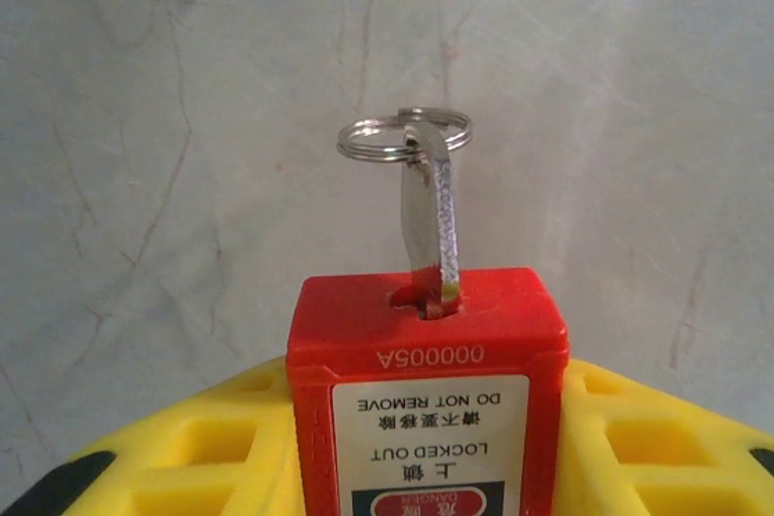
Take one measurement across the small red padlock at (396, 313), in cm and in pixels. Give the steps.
Real size: about 3.7 cm
Endpoints: (296, 313), (559, 313)
Size in the image = 559 - 296 = 263 px
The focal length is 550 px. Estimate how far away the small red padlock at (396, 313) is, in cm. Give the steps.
Distance from the camera = focal length * real size / size in the image = 550 * 3.7 / 263 = 7.7 cm
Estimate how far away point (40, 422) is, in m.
0.117
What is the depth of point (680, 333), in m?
0.130
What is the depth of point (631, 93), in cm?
10.9
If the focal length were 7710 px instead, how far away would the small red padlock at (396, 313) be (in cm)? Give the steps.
Distance from the camera = focal length * real size / size in the image = 7710 * 3.7 / 263 = 108.5 cm
